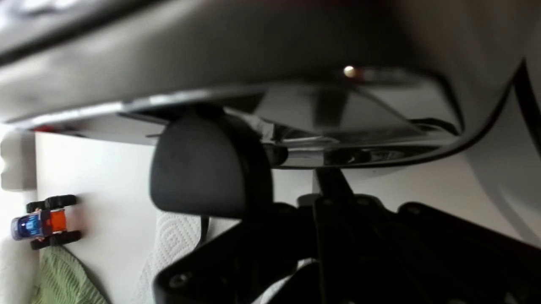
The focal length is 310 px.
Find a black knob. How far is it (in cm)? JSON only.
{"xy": [198, 169], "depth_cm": 8.1}
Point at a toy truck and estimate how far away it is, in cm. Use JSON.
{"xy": [46, 221], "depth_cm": 30.6}
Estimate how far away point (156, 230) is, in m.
0.284
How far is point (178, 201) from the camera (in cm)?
8.6
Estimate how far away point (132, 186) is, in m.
0.300
